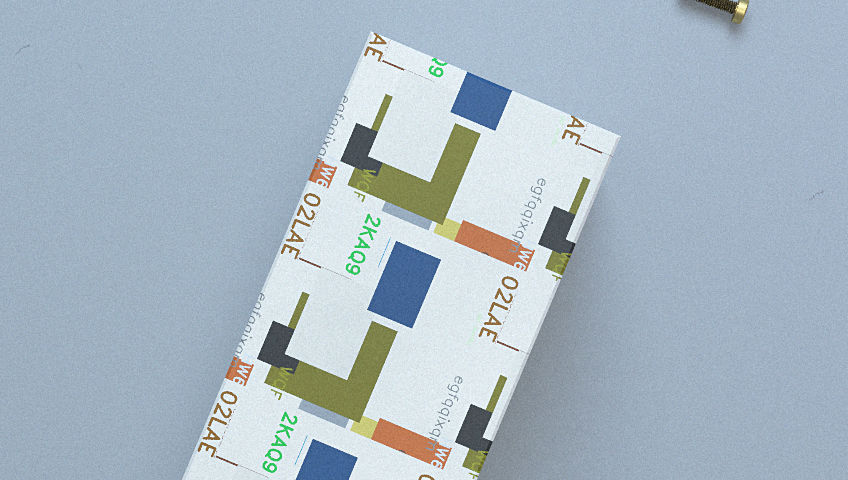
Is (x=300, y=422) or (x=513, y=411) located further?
(x=513, y=411)

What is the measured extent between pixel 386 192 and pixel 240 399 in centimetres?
6.2

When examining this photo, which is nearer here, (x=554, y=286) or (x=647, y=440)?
(x=554, y=286)

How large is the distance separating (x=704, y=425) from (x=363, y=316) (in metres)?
0.126

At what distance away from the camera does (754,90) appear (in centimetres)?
65.3

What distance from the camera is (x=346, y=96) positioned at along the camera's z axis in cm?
57.6

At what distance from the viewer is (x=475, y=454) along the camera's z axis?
1.885 ft

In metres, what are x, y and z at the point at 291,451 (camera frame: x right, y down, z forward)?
(-0.033, 0.052, 0.575)

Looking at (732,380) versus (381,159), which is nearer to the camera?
(381,159)

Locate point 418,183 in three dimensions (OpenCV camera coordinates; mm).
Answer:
(-1, -14, 575)

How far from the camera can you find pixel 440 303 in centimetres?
57.5

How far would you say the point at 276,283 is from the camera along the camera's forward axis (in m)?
0.575

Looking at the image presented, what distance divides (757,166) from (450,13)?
96mm

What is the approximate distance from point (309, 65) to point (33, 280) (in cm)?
9.8

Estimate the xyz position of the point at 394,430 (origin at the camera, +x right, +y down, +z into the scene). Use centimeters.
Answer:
(-0.7, 4.7, 57.5)

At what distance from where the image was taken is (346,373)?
0.575 meters

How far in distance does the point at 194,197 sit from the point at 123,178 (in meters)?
0.021

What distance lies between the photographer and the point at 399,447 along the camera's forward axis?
57.5cm

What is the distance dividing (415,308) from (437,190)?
3.0cm

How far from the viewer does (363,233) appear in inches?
22.64

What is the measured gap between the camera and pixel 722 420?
2.140 feet
